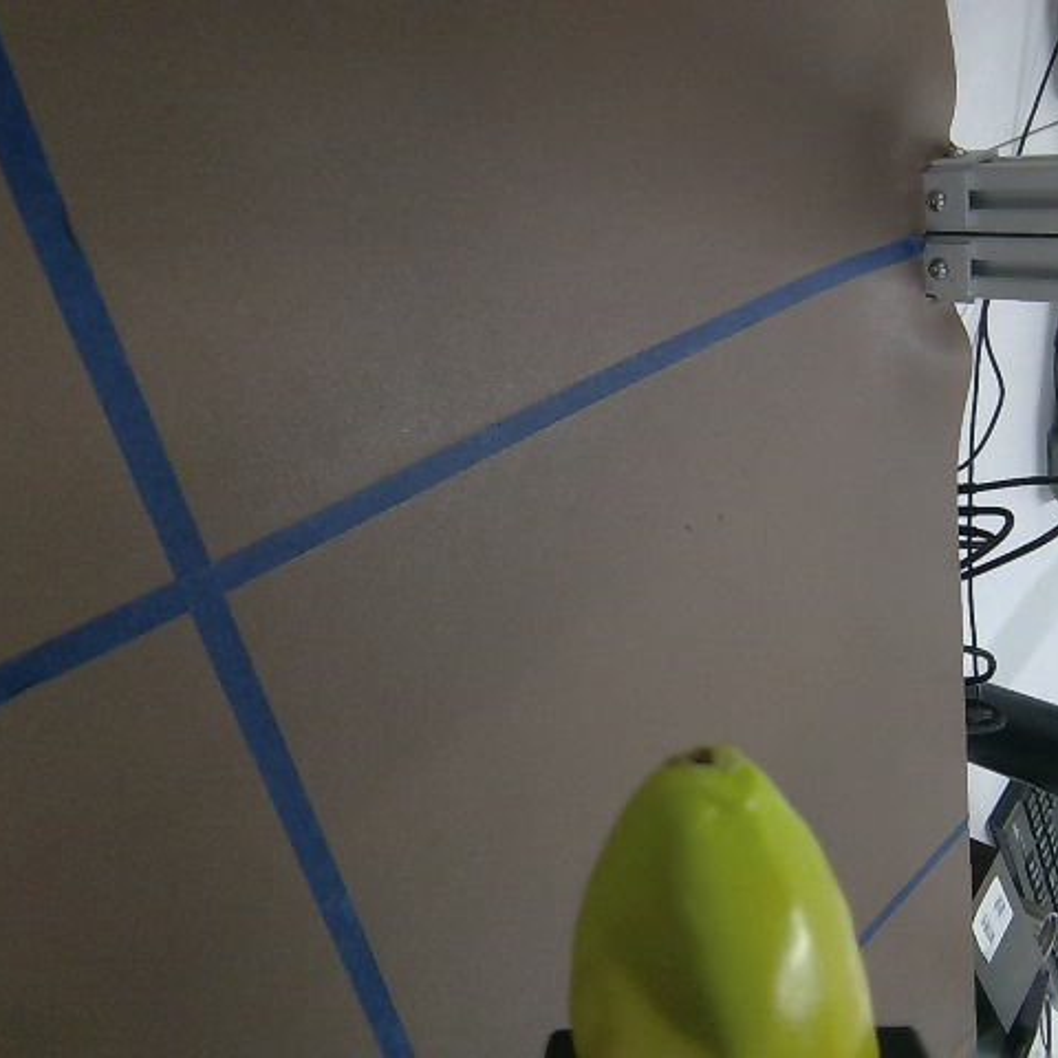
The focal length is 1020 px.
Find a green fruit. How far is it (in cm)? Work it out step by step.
Pixel: (713, 942)
Opposite edges: (585, 902), (845, 902)
Size in pixels = 845 − 585 = 260 px
Physical size ≈ 3.9 cm
Depth = focal length × physical size ÷ size in pixels = 1020 × 3.9 ÷ 260 = 15.3 cm
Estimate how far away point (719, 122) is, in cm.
38.8
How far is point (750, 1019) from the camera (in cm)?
13.5
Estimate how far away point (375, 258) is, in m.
0.298
